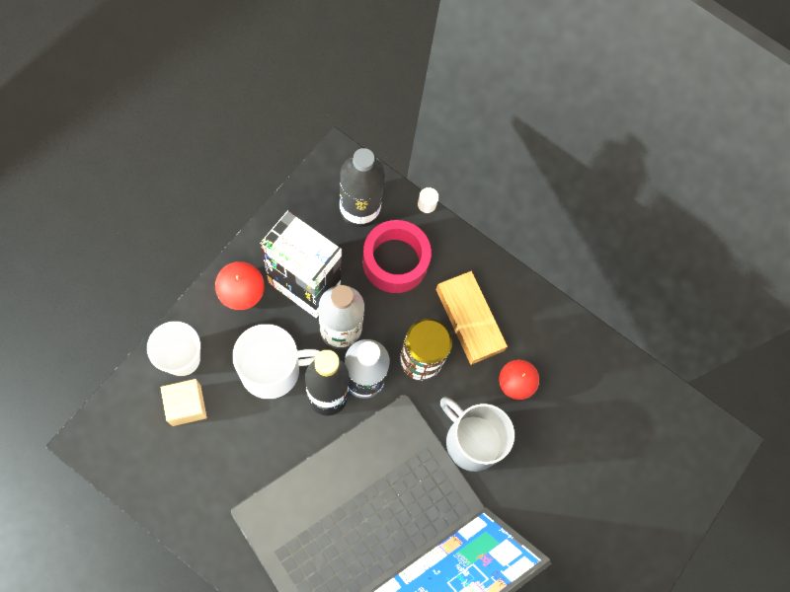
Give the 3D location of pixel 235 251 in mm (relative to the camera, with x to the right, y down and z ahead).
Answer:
(-252, -71, 1373)

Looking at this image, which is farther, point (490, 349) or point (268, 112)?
point (268, 112)

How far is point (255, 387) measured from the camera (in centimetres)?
123.3

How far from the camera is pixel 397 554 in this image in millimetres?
1240

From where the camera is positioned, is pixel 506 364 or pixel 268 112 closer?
pixel 506 364

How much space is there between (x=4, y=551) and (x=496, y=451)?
4.157 ft

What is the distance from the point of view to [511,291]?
1.384 meters

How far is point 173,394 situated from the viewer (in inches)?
49.16

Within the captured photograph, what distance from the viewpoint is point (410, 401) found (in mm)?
1308

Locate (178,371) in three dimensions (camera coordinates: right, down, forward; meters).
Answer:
(-0.307, 0.107, 1.232)

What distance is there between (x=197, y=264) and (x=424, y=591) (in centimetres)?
125.1

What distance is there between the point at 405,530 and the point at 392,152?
4.218 feet

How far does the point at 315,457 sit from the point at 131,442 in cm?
27.0

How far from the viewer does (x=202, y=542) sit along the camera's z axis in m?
1.240

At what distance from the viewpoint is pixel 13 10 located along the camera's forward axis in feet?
7.765

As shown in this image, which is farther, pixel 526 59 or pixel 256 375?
pixel 526 59

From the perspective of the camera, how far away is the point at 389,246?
1393 mm
